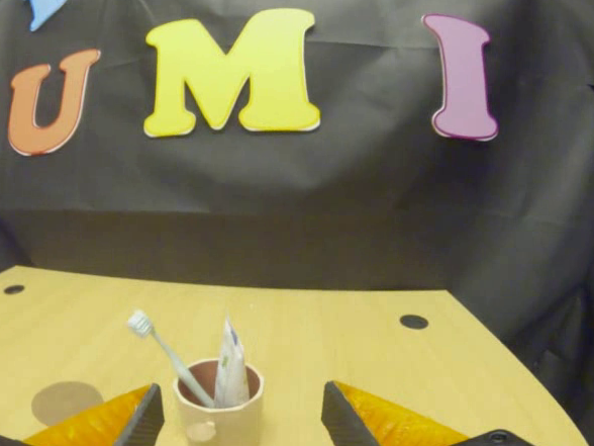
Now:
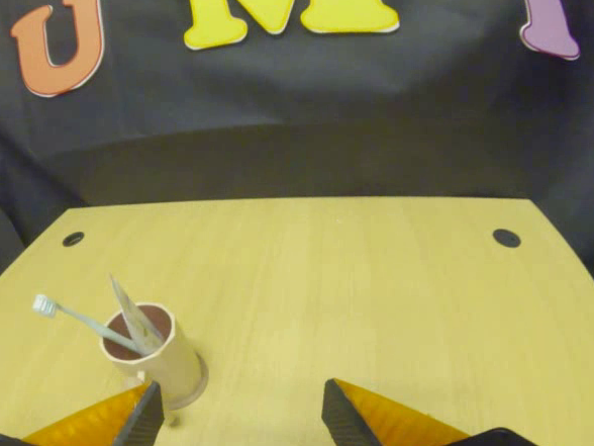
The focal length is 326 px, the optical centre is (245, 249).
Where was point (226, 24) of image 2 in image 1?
[179, 116]
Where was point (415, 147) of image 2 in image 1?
[325, 238]
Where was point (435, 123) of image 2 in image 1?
[345, 217]
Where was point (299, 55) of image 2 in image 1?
[233, 149]
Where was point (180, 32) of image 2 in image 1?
[142, 118]
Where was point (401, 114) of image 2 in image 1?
[313, 209]
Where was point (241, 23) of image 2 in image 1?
[191, 117]
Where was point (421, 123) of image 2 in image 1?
[331, 217]
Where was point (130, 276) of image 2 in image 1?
[56, 326]
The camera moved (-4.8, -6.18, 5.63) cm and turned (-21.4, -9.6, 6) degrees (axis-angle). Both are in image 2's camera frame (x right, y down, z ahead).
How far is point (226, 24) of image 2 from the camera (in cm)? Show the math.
In image 1: (179, 116)
Lens distortion: too large to triangulate
Depth by eye ≈ 39.4 cm
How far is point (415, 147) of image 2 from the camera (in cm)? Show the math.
In image 1: (325, 238)
Lens distortion: too large to triangulate
Depth by eye ≈ 44.7 cm
